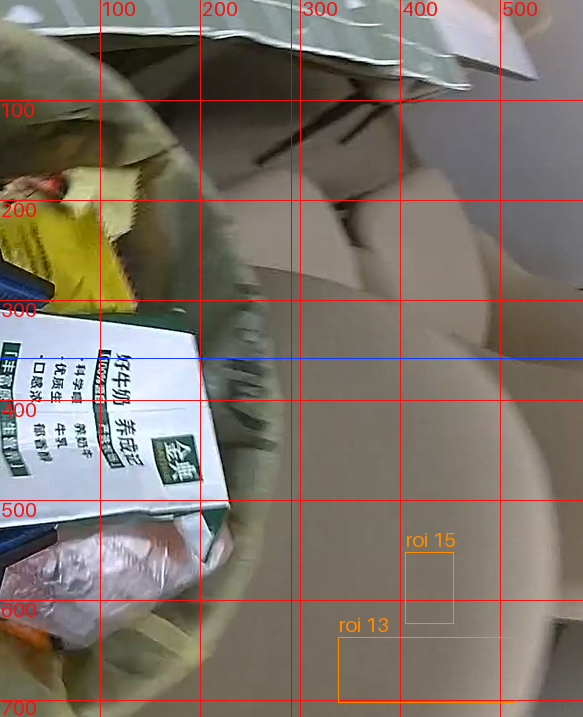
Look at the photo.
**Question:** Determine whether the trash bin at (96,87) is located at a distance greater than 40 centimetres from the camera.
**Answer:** Nope.

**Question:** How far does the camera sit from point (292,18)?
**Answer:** 28.6 centimetres.

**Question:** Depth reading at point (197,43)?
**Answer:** 23.0 centimetres.

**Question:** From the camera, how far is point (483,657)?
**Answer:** 13.9 centimetres.

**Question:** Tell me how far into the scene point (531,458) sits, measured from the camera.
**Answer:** 18.0 centimetres.

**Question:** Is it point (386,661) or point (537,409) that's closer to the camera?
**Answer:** Point (386,661).

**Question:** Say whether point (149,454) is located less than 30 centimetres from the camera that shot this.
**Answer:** Yep.

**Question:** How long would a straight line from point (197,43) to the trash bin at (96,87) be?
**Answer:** 10.7 centimetres.

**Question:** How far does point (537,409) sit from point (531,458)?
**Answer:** 55.0 centimetres.

